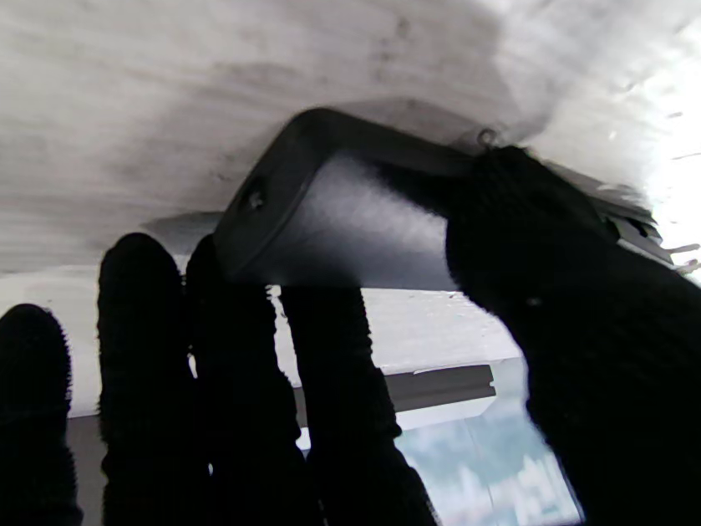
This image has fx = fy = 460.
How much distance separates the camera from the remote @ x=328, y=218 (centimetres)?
~8.0 cm

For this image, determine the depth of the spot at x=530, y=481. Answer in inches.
~32.1 in

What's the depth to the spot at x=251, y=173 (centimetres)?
~8.0 cm

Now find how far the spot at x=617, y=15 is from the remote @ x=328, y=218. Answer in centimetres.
~4.9 cm

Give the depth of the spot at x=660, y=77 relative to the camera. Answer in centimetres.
~8.6 cm

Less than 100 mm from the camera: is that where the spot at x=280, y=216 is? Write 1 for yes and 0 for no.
1

